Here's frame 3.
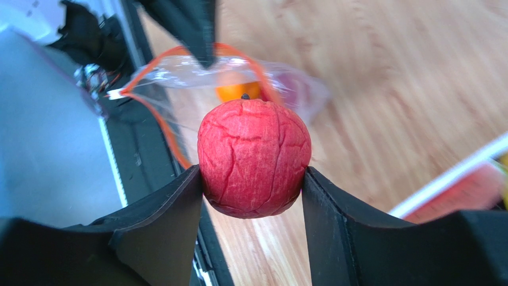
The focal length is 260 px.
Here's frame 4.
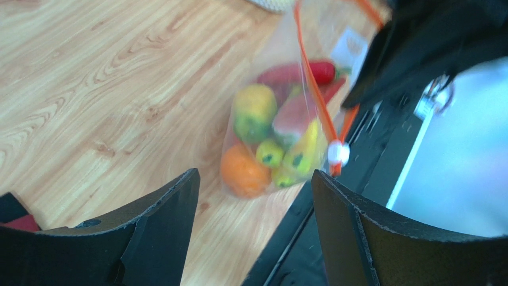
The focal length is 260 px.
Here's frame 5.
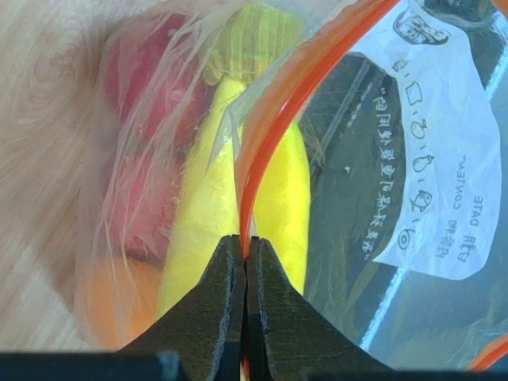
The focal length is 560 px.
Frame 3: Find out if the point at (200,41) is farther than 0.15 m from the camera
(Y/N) Y
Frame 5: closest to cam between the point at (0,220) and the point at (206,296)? the point at (206,296)
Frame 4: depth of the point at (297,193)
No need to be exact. 0.45 m
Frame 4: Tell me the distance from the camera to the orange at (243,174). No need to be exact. 0.32 m
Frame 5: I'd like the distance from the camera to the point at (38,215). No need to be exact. 0.34 m
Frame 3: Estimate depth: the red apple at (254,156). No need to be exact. 0.12 m
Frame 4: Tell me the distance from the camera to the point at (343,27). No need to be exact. 0.58 m
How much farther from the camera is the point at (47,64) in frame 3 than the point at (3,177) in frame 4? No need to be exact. 0.27 m
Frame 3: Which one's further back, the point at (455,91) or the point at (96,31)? the point at (96,31)
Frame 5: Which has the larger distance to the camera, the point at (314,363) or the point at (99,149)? the point at (99,149)
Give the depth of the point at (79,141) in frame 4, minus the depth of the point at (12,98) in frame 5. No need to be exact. 0.05 m
